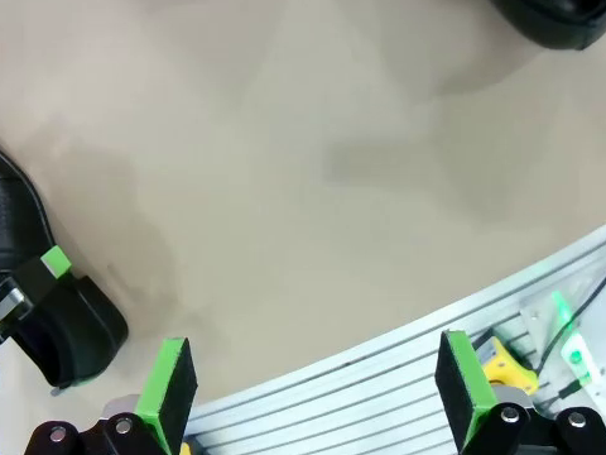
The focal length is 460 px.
| farthest of the surface at (402,441) and the surface at (374,230) | the surface at (402,441) |
| d(the surface at (374,230), the surface at (90,354)) | 26.2 centimeters |
| the surface at (370,96) compared to the surface at (90,354), nearer | the surface at (370,96) |
| Euclidean the surface at (66,349)–the surface at (196,89) | 24.0 centimeters |
